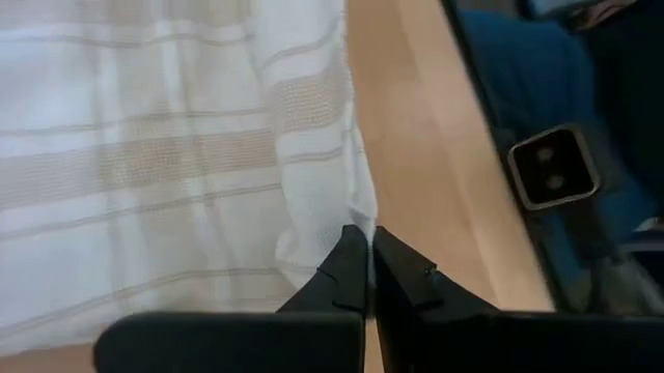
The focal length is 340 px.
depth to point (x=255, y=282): 6 in
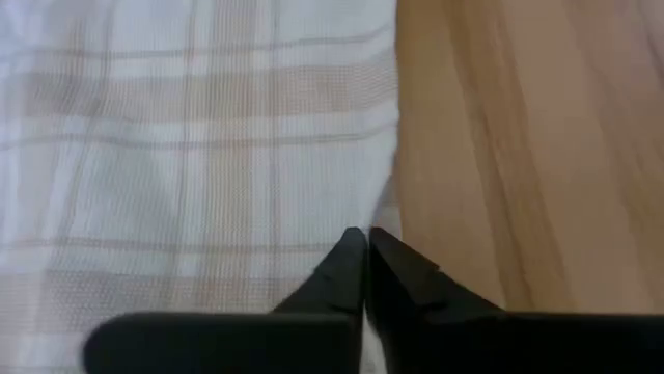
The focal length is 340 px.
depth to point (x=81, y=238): 5 in
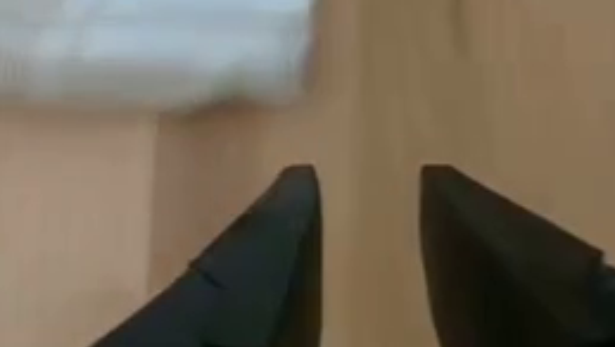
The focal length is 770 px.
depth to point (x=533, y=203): 7 in
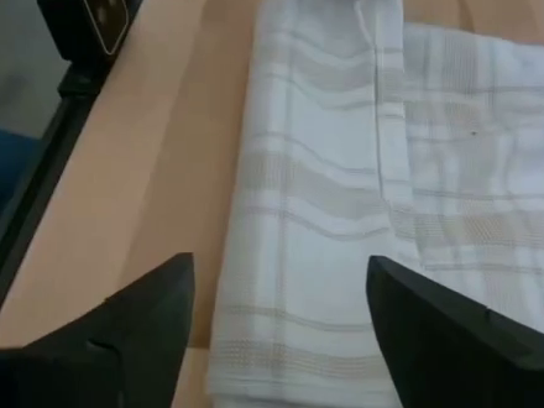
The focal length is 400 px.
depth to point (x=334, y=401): 5 in
